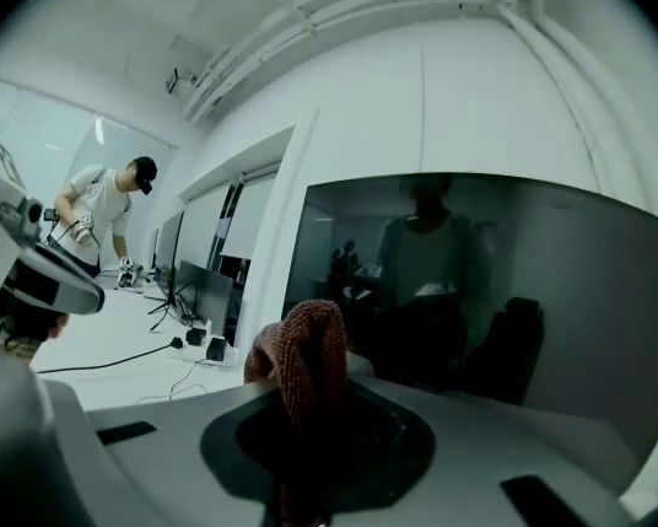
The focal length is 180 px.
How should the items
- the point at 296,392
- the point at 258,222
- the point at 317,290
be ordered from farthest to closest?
the point at 258,222 → the point at 317,290 → the point at 296,392

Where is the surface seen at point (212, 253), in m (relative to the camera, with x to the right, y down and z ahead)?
(-0.913, -0.090, 1.326)

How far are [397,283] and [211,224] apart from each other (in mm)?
1688

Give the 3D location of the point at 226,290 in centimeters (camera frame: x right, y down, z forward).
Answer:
(-37.8, 9.6, 62.7)

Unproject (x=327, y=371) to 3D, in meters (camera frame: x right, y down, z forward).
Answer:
(-0.001, 0.048, 0.075)

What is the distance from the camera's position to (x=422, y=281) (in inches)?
7.20

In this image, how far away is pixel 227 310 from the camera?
609 mm

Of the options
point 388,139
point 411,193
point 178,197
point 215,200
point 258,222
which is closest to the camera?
point 411,193

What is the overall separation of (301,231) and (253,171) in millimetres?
1276

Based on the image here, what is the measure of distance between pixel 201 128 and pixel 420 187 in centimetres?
326.5

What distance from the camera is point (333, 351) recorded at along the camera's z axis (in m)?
0.076

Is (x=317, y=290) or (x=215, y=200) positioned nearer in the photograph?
(x=317, y=290)

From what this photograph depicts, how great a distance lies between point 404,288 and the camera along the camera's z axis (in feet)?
0.632

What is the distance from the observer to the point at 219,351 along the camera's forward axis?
1.403 feet

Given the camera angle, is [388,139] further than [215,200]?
No

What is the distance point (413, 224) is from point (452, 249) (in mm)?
51

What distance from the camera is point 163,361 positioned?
36.7 cm

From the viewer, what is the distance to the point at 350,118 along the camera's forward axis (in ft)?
2.160

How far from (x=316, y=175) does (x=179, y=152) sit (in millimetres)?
2623

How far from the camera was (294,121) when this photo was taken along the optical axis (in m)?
0.838

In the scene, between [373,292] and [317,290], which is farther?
[317,290]

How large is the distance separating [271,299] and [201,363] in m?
0.311

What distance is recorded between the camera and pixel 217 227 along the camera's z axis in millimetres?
1366
